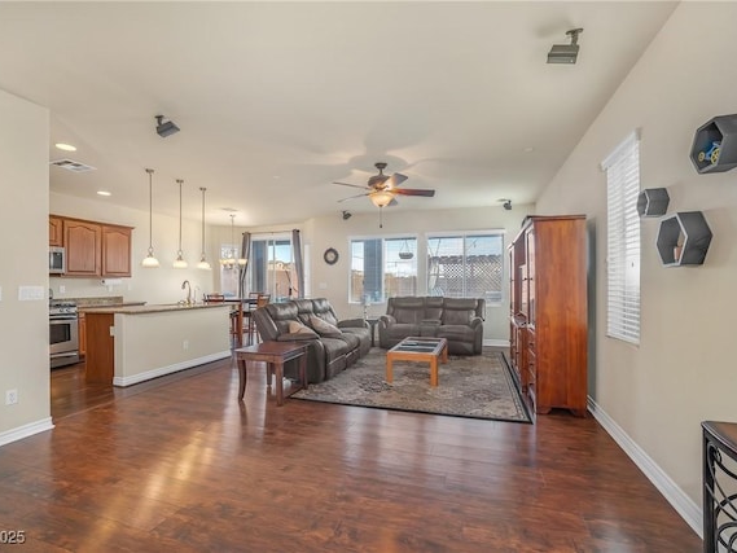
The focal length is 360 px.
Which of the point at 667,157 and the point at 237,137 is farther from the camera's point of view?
the point at 237,137

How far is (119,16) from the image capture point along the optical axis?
83.0 inches

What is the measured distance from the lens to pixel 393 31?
7.37 ft

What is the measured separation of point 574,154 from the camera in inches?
165

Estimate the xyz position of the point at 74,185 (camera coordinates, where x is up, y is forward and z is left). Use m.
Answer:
(1.43, 5.73, 4.65)

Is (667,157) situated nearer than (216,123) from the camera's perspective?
Yes

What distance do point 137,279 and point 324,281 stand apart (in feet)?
12.7

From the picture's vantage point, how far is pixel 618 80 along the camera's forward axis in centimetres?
277

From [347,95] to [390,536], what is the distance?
3.03 metres

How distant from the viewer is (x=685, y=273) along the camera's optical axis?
2015mm

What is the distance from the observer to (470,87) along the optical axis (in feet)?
9.39

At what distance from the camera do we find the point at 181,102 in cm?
309

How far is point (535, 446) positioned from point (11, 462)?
3.84m

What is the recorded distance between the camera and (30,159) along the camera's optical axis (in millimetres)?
3096

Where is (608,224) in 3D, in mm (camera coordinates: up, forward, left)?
(447, 3171, -2072)

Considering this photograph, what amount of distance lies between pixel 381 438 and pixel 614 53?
3.24 meters

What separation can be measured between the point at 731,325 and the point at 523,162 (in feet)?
11.3

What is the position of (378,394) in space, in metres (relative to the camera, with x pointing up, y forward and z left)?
(-1.31, 4.06, -0.11)

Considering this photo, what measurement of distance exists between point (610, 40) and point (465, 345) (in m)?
4.67

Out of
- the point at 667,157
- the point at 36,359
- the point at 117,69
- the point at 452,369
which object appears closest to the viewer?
the point at 667,157

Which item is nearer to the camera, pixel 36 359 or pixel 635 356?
pixel 635 356

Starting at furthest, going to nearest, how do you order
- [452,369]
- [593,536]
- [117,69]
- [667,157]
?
[452,369] → [117,69] → [667,157] → [593,536]

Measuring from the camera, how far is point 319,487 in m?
2.26
